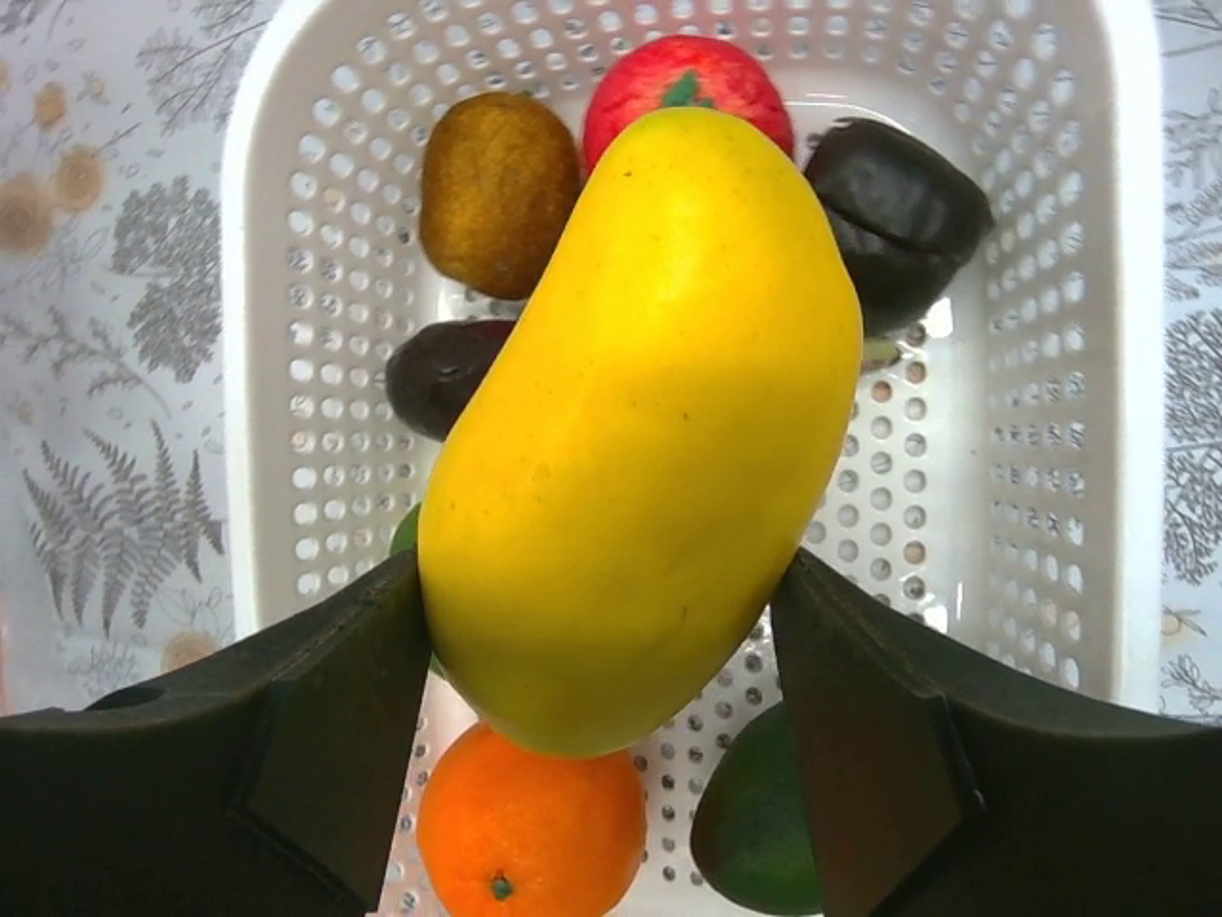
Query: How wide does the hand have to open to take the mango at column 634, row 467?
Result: approximately 0.056 metres
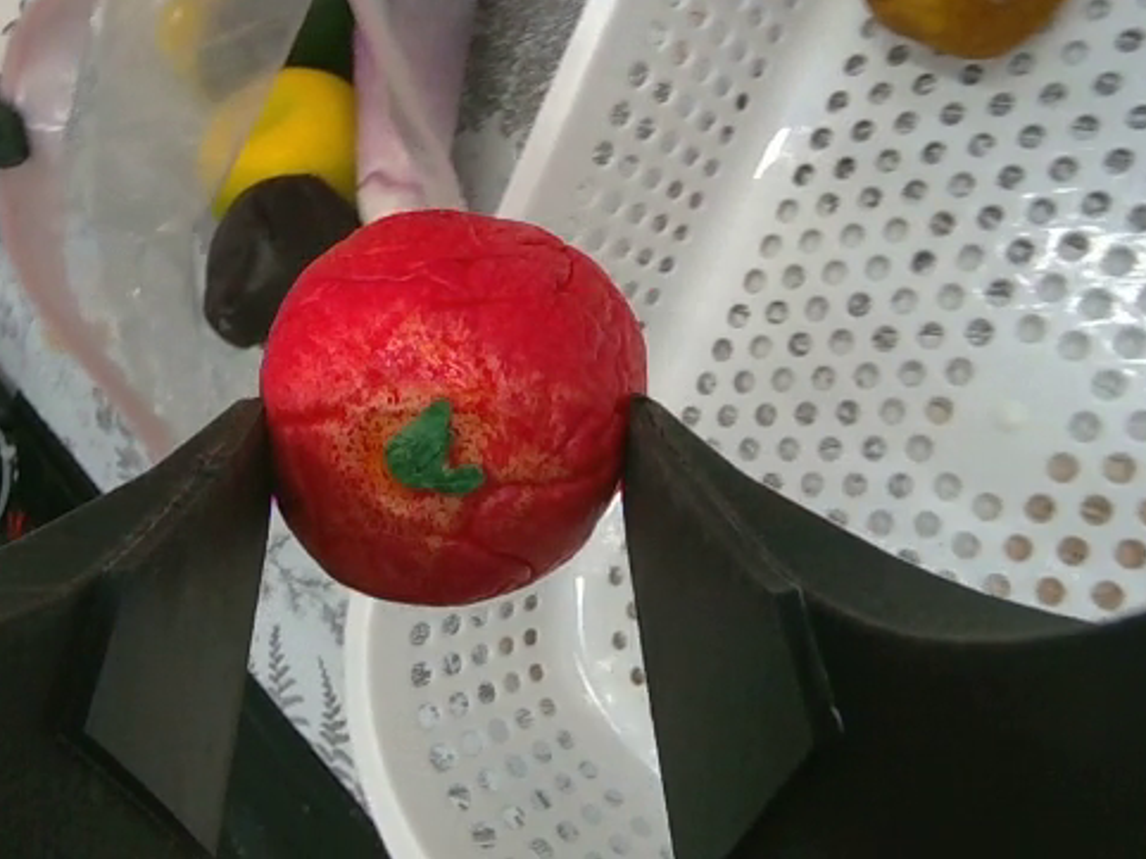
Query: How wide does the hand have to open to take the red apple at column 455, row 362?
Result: approximately 0.052 metres
